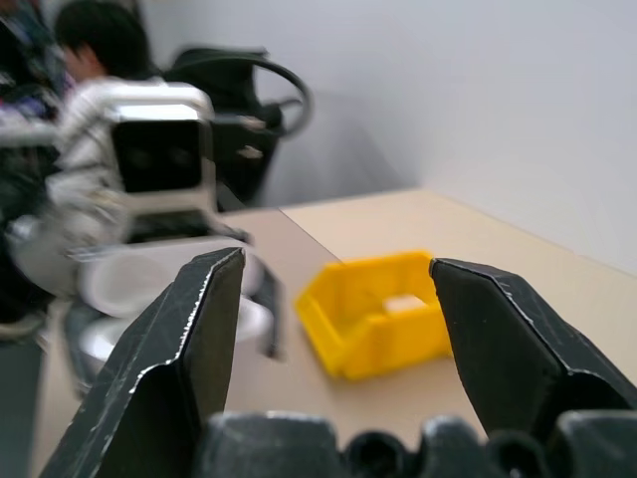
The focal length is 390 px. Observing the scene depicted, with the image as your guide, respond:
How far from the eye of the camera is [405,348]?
38.3cm

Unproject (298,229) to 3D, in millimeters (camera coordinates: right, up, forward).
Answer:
(-28, 17, 722)

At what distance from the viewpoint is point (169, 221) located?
0.653ft

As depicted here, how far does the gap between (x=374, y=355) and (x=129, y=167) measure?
0.279 metres

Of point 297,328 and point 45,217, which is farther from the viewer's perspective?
point 297,328

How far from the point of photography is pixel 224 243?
0.645 feet

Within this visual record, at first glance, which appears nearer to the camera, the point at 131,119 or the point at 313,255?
the point at 131,119

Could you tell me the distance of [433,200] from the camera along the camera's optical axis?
86.6 cm

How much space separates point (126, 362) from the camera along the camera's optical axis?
0.195 ft

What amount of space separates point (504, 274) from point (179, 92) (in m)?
0.165

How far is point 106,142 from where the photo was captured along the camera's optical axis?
17.2cm

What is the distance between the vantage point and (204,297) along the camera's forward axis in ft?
0.227

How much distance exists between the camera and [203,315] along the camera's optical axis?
0.066 m

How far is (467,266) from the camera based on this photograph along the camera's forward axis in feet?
0.288

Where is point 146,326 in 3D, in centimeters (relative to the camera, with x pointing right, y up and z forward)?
(-2.7, -1.4, 6.4)

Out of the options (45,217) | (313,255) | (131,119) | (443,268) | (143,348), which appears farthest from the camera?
(313,255)

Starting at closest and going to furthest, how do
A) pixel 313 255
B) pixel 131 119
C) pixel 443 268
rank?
1. pixel 443 268
2. pixel 131 119
3. pixel 313 255

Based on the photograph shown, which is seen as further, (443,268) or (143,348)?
(443,268)

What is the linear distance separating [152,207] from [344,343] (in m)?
0.233

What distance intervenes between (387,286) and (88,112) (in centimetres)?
36.4

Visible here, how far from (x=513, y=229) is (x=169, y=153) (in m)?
0.711

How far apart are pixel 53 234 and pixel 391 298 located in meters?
0.355

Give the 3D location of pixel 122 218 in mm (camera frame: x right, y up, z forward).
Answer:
(-96, 10, 198)
